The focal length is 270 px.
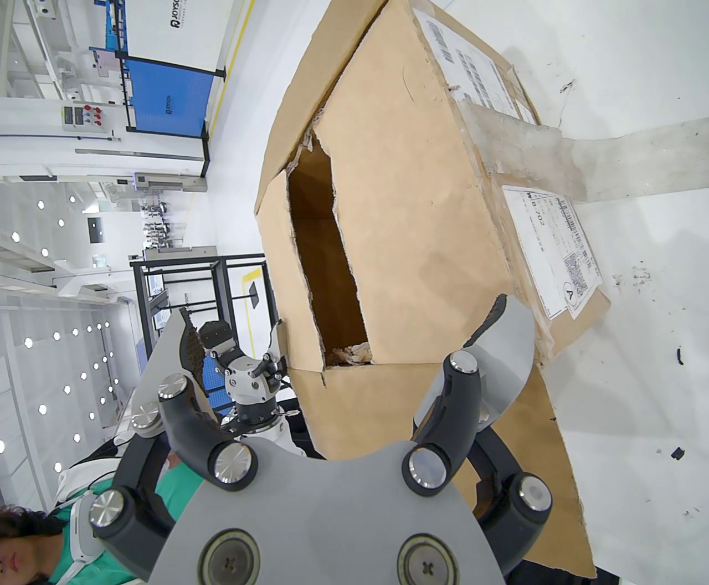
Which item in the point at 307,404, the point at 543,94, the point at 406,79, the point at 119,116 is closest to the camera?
the point at 406,79

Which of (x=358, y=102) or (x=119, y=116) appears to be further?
(x=119, y=116)

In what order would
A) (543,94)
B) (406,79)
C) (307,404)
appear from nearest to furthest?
(406,79)
(543,94)
(307,404)

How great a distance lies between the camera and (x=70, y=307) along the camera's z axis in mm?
4885

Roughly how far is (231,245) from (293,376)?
391.2 centimetres

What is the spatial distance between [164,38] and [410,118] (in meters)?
3.842

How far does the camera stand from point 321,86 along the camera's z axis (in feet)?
0.705

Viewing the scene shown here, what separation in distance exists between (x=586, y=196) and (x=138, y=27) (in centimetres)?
388.7

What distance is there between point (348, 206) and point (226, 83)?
3998 millimetres

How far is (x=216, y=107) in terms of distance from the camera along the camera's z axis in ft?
11.974

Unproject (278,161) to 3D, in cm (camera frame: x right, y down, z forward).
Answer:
(-6.9, -14.0, 30.5)

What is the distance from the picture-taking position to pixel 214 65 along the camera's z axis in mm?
2967

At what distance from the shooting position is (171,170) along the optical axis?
174.41 inches

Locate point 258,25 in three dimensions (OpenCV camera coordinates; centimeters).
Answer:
(-67.5, -221.7, 214.9)

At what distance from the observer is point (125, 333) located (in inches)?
202.68

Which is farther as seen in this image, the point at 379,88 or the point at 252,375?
the point at 252,375

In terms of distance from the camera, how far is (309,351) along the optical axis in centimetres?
30.2

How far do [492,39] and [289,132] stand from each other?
0.224 meters

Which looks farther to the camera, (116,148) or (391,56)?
(116,148)

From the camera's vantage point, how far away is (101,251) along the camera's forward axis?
484.6cm

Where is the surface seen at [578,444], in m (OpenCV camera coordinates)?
(0.223, 0.149, 0.220)

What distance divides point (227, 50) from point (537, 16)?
3779 millimetres

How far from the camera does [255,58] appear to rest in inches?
91.29
